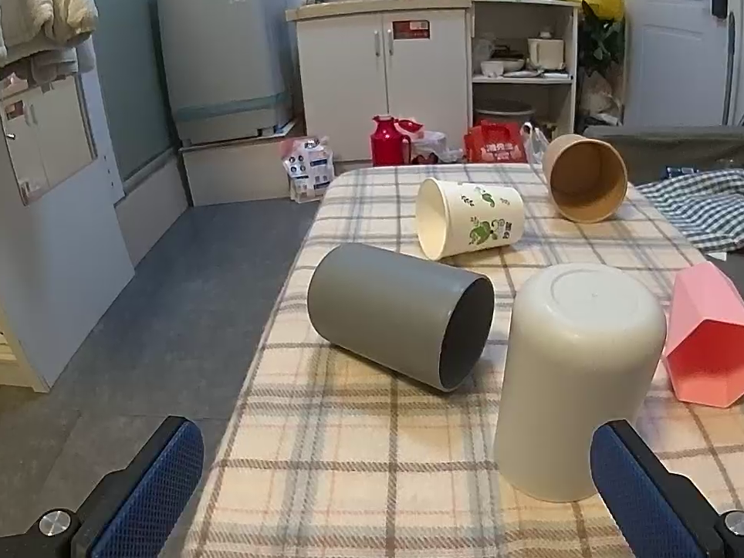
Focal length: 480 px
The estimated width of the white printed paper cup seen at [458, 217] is 2.3 inches.
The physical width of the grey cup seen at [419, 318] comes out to 2.6 inches.
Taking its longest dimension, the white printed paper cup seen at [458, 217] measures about 3.9 inches.
